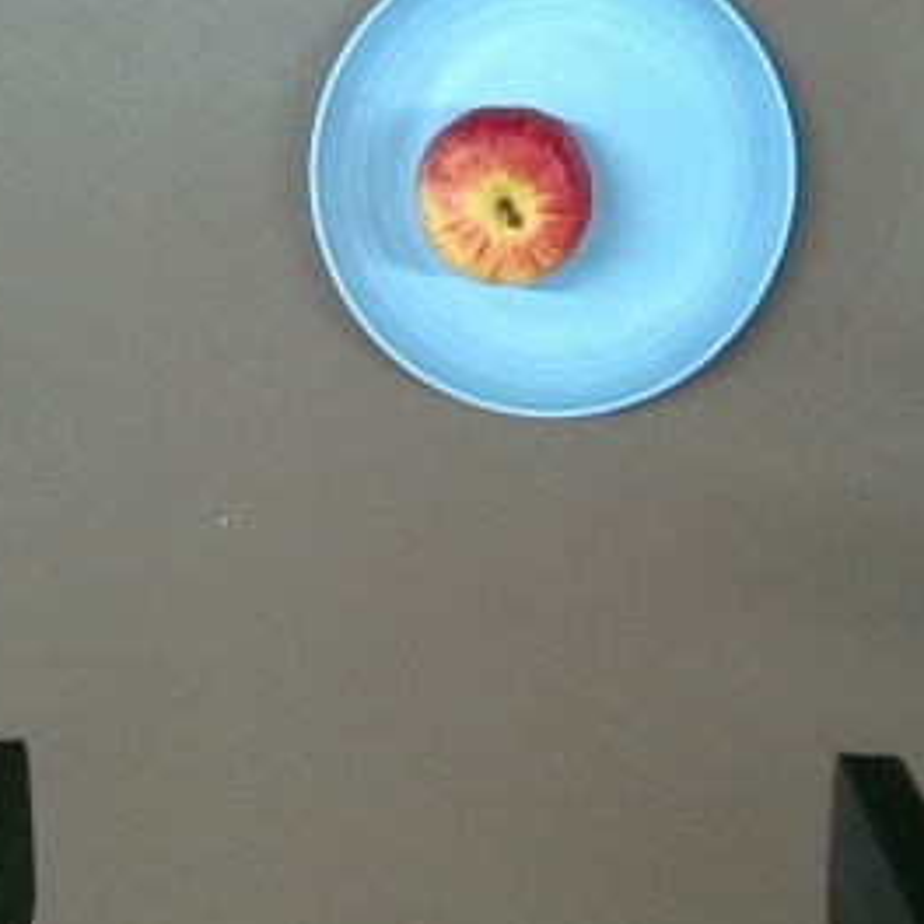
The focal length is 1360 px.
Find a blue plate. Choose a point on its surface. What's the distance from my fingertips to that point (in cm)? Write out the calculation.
Where the fingertips would meet: at (433, 832), depth: about 16.4 cm
Blue plate: at (589, 26), depth: about 56.0 cm
Ahead = object depth - fingertip depth = 56.0 - 16.4 = 39.6 cm
Right of the fingertips: about 4.0 cm
Down from the fingertips: about -18.3 cm
Straight-line distance = sqrt(ahead^2 + right^2 + down^2) = sqrt(39.6^2 + 4.0^2 + (-18.3)^2) = 43.8 cm
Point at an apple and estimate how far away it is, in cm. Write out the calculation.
Location: (502, 183)
Edges: (504, 106), (504, 281)
Size in pixels = 281 - 106 = 175 px
Physical size: about 6.7 cm
Distance from the camera = focal length * physical size / size in pixels = 1360 * 6.7 / 175 = 52.1 cm
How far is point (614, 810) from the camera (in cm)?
61.2
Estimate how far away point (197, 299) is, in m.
0.596
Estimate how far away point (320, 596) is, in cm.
61.0
